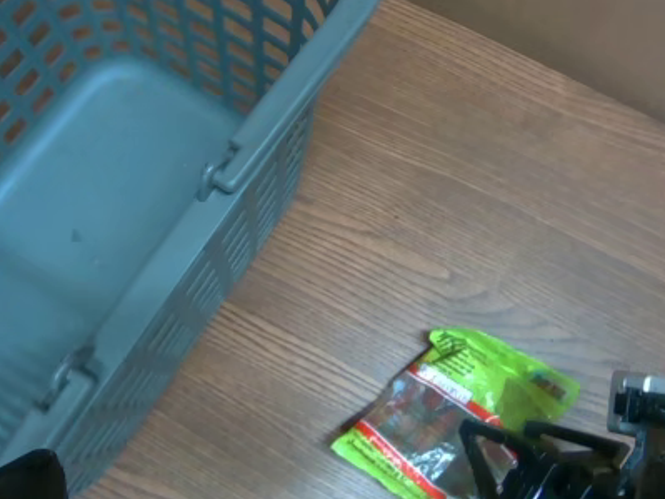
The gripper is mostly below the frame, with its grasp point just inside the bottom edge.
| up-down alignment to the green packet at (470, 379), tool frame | down by 0.191 meters |
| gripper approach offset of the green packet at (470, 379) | 0.299 meters |
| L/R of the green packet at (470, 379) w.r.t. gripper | right |
